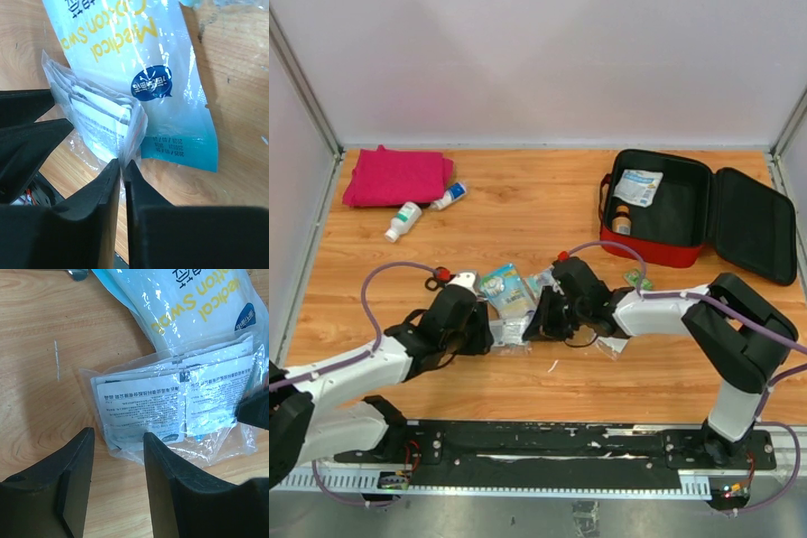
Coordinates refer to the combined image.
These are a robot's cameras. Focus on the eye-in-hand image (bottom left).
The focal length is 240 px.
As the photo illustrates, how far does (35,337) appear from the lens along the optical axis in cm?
13.0

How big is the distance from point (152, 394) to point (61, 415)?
55mm

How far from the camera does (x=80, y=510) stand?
10.4 centimetres

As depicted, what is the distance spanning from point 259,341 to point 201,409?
0.195ft

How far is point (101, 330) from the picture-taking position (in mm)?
141

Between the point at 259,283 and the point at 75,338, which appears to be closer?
the point at 75,338

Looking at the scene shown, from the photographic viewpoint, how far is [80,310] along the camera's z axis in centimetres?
13.5

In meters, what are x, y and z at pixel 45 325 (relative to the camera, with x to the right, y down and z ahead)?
(-0.049, -0.043, 0.131)

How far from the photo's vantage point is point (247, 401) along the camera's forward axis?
0.503ft

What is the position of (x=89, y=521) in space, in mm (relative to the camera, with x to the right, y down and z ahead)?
(-31, 81, 161)

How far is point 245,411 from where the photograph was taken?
6.06 inches

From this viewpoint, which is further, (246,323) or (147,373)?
(246,323)

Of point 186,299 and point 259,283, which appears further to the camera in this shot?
point 259,283

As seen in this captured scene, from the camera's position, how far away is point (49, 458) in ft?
0.309

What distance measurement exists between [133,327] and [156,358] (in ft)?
0.080

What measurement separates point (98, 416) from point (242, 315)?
4.23 inches

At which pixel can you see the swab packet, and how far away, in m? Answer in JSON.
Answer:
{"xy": [191, 302], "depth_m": 0.134}

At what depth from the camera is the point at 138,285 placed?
123mm
